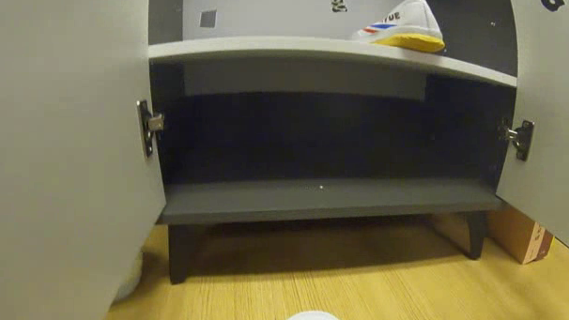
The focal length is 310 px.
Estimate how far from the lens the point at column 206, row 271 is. 14.9 in.
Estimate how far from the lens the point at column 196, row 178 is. 15.9 in.
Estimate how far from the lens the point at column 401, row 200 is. 13.6 in.
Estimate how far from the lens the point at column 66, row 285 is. 5.0 in.
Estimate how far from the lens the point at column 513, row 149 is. 14.2 in.
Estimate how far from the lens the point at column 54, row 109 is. 5.3 in.
